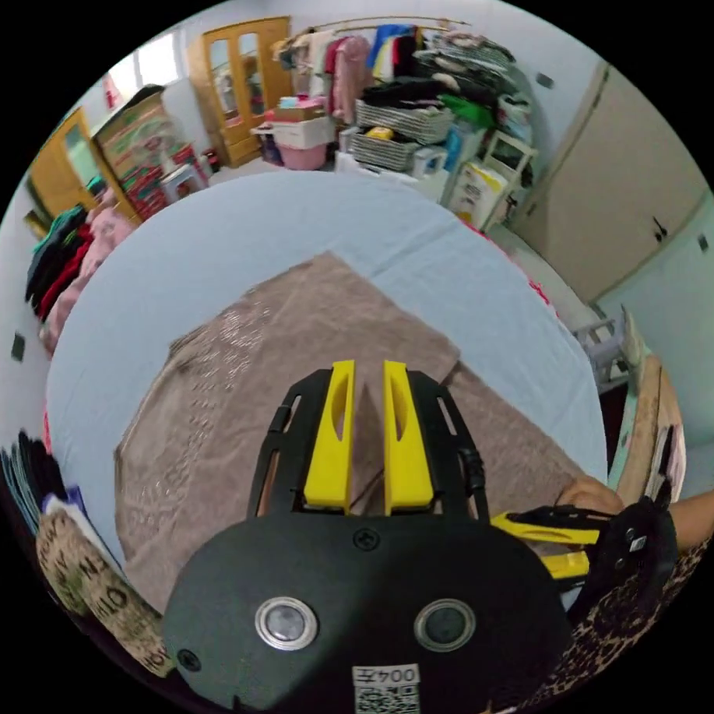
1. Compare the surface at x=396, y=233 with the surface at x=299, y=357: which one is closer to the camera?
the surface at x=299, y=357
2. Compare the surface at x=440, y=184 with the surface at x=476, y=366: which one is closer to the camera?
the surface at x=476, y=366
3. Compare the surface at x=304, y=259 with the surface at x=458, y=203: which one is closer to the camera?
the surface at x=304, y=259
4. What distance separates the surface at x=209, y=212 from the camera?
11.2 in
